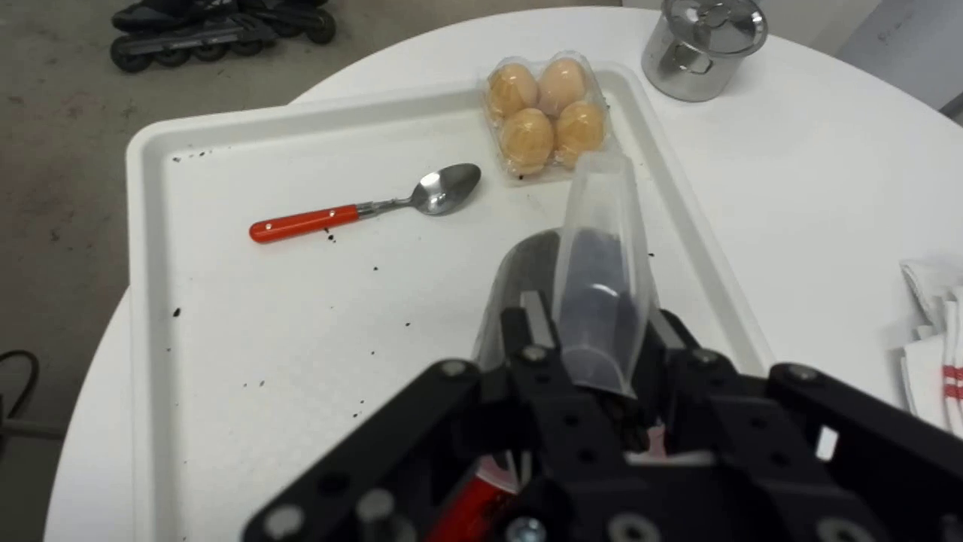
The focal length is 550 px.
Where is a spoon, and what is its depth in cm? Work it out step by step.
Location: (315, 221)
Endpoints: (268, 242), (479, 181)
Size in the image = sqrt((479 - 268)^2 + (242 - 181)^2) = 220 px
True size: about 17.9 cm
Distance = focal length * true size / size in the image = 550 * 17.9 / 220 = 44.8 cm
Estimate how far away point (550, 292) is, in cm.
18.2
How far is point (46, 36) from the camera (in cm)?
155.0
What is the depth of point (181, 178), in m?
0.46
